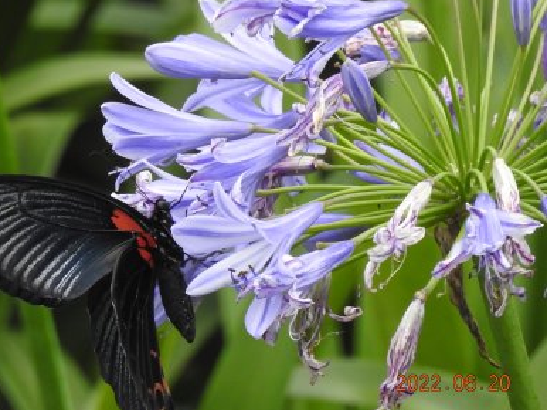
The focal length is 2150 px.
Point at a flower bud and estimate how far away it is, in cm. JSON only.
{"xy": [401, 361], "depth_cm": 57.8}
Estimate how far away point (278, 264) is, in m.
0.573
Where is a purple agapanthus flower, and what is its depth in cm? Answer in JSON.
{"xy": [159, 126], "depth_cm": 61.0}
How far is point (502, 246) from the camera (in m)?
0.555
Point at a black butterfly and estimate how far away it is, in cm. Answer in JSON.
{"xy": [65, 264], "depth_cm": 64.7}
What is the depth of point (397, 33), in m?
0.612
